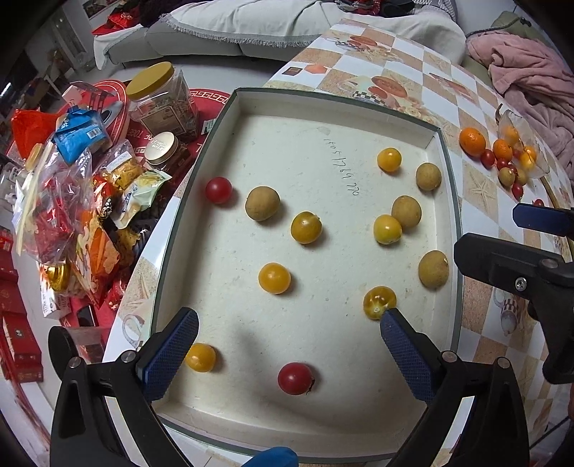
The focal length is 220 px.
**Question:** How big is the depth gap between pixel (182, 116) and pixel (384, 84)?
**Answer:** 0.145 meters

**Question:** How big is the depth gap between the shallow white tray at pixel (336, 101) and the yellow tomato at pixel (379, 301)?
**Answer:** 0.038 meters

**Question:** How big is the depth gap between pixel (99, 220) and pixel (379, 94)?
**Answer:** 0.051 meters

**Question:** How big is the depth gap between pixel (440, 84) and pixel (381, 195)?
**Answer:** 0.061 meters

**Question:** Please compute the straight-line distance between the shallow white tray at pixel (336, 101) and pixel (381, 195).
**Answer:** 0.097 meters

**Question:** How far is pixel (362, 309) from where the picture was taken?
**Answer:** 0.150 meters

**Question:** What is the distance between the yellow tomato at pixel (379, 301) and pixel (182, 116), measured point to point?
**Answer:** 0.479 meters

